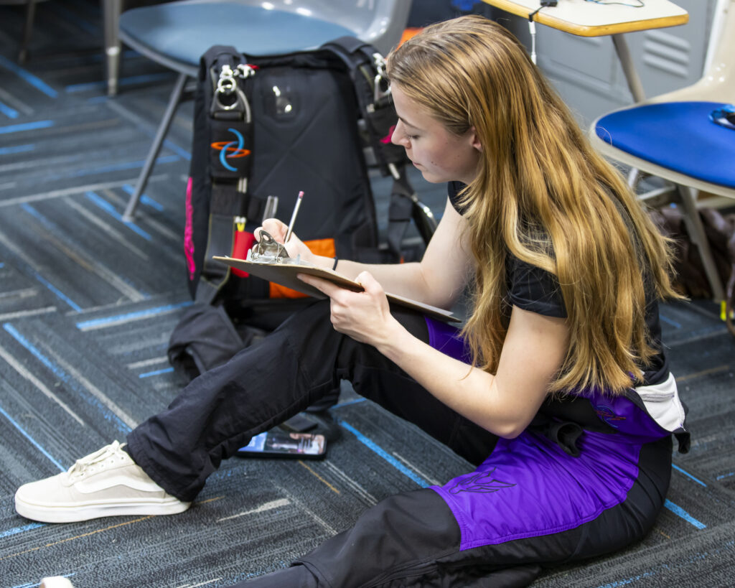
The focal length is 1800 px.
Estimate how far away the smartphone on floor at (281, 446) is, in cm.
305.8
